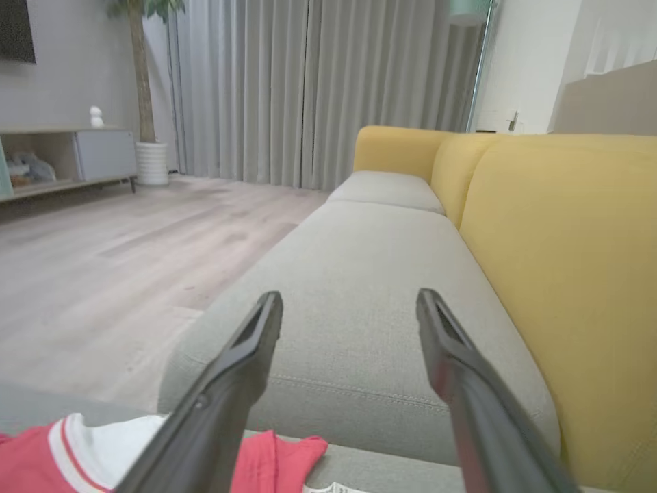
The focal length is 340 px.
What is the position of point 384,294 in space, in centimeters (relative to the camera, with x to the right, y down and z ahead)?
(10.1, 8.7, 60.4)

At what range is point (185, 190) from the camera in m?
2.989

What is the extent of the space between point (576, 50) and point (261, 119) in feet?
8.948

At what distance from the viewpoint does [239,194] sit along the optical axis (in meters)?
3.001

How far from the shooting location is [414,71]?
10.029 feet

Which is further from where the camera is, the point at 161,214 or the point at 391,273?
the point at 161,214

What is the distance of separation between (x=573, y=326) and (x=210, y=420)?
0.550 meters

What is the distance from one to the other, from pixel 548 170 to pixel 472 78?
2769mm

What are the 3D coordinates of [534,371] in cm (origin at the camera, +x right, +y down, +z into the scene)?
(30.0, 18.2, 46.2)

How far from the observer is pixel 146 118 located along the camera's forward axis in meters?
2.946

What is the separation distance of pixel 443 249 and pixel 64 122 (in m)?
2.816

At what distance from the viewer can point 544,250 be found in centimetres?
59.8

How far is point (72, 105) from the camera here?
8.280ft

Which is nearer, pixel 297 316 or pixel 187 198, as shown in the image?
pixel 297 316

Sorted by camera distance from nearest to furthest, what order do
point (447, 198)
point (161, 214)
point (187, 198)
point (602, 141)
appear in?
point (602, 141) < point (447, 198) < point (161, 214) < point (187, 198)

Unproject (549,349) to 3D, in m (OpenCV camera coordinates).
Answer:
(0.350, 0.163, 0.504)

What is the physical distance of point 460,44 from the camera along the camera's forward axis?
292.8 cm

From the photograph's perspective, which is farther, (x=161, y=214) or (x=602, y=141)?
(x=161, y=214)

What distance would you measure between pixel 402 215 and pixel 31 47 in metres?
2.512

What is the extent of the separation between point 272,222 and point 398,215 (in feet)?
3.963

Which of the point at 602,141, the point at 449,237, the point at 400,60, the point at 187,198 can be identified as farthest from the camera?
the point at 400,60

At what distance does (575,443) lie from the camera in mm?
403

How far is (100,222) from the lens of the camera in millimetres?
2028
